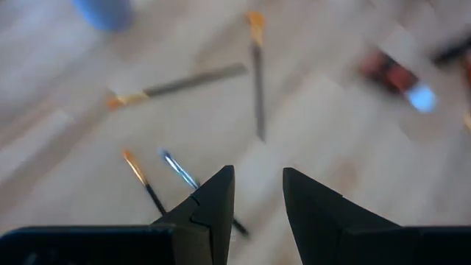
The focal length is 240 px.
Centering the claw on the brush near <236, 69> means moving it 0.012 metres left and 0.029 metres up.
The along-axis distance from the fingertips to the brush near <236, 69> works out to 0.223 metres.
